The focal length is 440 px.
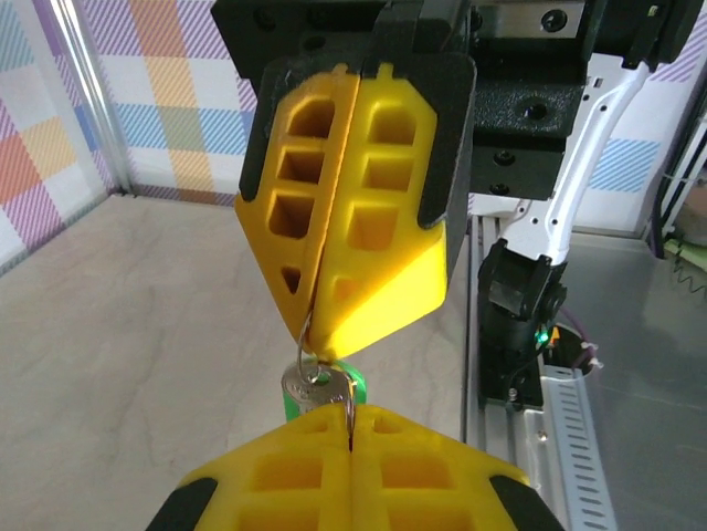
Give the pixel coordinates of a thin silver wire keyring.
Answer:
(306,324)

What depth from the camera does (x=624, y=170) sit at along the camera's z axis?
2.300 feet

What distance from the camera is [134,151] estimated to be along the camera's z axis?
907mm

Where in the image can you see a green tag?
[359,382]

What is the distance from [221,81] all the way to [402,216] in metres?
0.79

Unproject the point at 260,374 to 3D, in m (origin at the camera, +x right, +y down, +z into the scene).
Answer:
(-0.105, 0.129, 0.522)

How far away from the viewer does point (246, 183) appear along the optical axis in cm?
10.3

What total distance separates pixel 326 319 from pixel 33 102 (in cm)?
87.5

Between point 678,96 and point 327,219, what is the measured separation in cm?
75.3

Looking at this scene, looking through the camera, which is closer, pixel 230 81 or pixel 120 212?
pixel 230 81

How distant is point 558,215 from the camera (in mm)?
425

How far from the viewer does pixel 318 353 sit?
0.10 metres

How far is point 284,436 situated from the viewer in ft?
0.25

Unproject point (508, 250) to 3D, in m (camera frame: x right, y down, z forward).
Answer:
(0.172, -0.017, 0.461)

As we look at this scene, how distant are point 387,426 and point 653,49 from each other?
0.43 meters

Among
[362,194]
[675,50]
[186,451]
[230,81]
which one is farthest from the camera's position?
[230,81]

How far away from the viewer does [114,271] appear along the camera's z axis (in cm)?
68.3

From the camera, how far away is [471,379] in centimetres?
51.0

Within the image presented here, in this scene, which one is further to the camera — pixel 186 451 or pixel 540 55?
pixel 186 451
